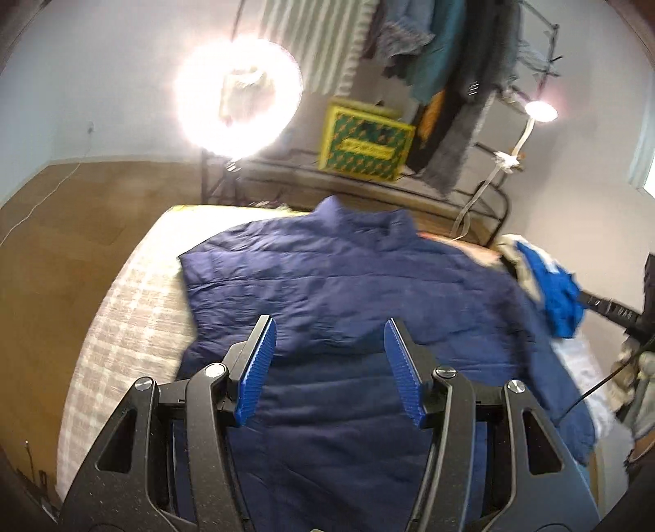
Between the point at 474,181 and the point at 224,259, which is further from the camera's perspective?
the point at 474,181

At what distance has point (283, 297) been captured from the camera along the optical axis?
349 mm

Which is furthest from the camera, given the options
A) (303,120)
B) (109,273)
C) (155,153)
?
(155,153)

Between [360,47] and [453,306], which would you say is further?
[360,47]

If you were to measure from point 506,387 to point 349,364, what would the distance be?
25.1 cm

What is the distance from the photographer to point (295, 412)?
0.237 m

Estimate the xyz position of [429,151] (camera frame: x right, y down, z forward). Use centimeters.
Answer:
(43.0, -46.6, 92.4)

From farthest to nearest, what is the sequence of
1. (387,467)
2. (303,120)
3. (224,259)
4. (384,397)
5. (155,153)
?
(155,153), (303,120), (224,259), (384,397), (387,467)

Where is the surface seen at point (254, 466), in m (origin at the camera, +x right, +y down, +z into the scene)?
(-0.074, 0.206, 0.186)

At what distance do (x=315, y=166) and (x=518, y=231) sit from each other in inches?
56.57

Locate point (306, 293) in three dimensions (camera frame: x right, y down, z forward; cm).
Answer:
(-3.0, 4.5, 36.2)

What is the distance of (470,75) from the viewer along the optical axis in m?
0.581

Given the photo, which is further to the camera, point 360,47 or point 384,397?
point 360,47

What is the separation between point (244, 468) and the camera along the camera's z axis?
0.182m

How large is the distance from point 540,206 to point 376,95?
48.76 inches

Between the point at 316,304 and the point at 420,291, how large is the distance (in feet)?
0.603

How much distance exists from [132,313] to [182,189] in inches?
45.52

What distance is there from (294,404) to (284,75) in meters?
0.644

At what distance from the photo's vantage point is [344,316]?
1.123ft

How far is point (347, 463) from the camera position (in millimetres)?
198

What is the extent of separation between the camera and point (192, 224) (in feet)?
1.563

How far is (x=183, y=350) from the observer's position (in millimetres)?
264

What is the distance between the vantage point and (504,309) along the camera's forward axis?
42.2 centimetres
